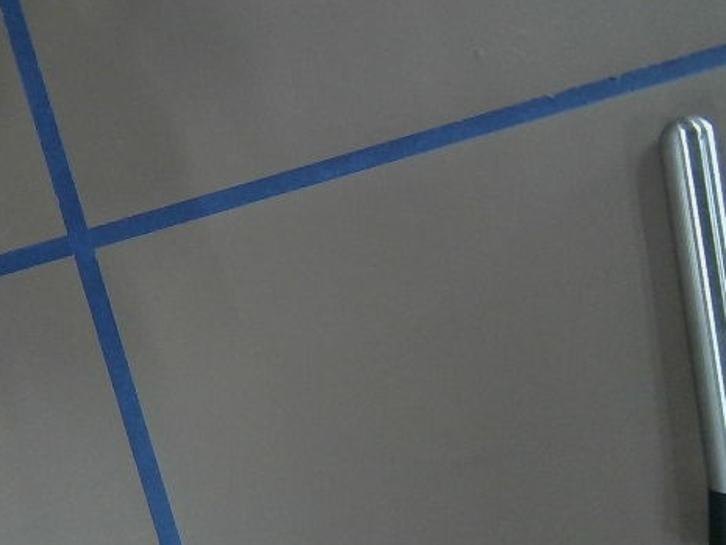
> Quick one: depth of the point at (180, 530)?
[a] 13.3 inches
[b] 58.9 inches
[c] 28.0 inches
[a]
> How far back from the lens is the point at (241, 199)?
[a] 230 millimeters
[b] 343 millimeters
[b]
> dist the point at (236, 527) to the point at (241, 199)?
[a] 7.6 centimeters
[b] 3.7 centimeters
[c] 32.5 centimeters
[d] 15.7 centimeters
[d]
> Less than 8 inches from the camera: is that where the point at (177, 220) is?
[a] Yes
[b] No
[b]
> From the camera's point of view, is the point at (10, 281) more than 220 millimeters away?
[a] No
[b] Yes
[b]
